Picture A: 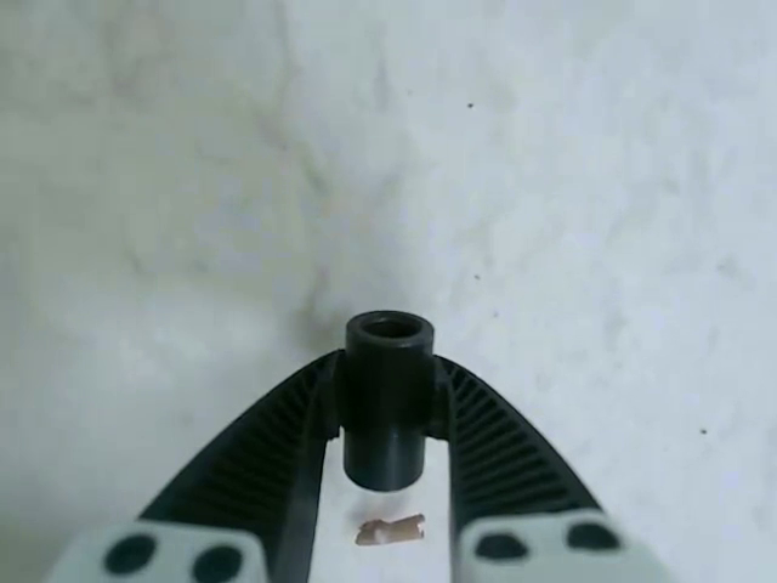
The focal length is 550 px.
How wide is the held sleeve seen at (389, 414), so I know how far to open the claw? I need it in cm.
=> 1.9
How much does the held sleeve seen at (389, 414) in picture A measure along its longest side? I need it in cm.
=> 4.0
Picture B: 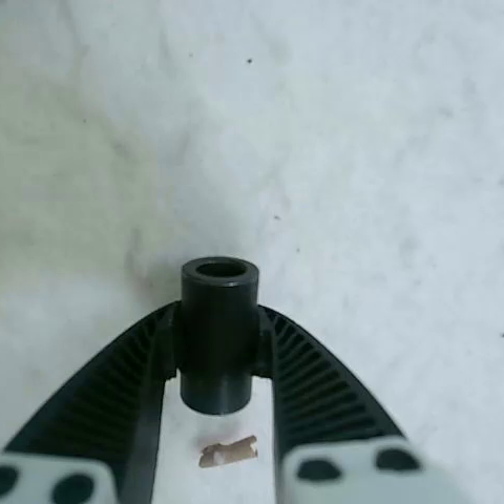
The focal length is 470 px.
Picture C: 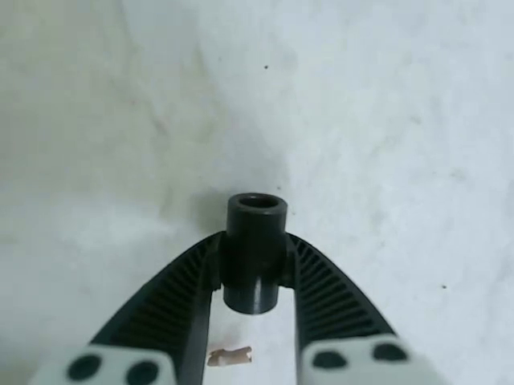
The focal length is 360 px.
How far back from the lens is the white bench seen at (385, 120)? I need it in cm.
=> 12.0
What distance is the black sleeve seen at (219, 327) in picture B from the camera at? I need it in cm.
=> 11.3
